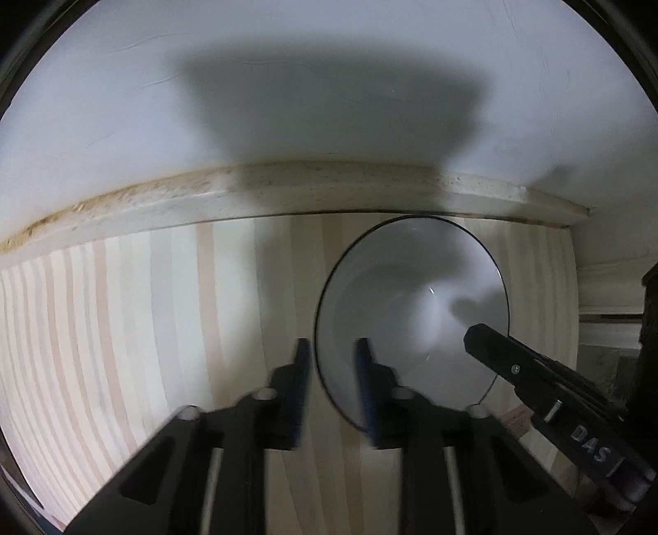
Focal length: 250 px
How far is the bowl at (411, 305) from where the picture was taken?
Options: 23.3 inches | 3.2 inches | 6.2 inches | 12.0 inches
6.2 inches

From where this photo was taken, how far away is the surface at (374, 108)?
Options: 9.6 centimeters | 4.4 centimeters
9.6 centimeters

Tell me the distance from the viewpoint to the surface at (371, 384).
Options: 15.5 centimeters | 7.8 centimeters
7.8 centimeters

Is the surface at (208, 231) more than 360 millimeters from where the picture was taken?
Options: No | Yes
No

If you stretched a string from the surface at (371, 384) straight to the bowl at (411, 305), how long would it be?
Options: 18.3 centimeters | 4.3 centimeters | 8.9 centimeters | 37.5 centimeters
8.9 centimeters

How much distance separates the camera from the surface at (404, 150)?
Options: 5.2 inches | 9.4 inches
5.2 inches

